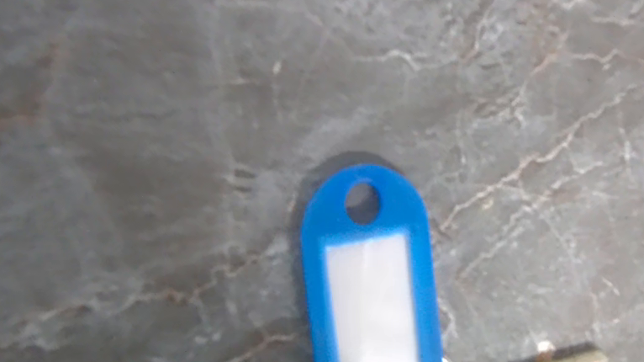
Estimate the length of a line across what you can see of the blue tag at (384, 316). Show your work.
True size ≈ 2.2 cm
Edges: (310, 325), (437, 311)
Apparent size = √((437 − 310)² + (325 − 311)²) = 128 px
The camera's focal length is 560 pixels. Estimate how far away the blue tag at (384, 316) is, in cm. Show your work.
Distance = focal length × true size / apparent size = 560 × 2.2 / 128 = 9.6 cm
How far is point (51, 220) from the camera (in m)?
0.078
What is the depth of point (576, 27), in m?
0.106
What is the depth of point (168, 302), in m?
0.085
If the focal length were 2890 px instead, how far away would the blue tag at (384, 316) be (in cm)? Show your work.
Distance = focal length × true size / apparent size = 2890 × 2.2 / 128 = 49.7 cm
